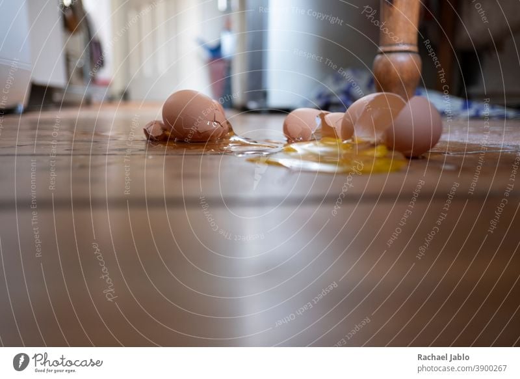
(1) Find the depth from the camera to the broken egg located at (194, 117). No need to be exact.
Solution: 527 millimetres
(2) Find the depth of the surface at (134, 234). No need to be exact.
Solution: 364 millimetres
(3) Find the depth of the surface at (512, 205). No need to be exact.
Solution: 378 millimetres
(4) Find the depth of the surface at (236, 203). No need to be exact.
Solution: 375 millimetres
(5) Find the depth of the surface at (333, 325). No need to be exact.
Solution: 370 millimetres
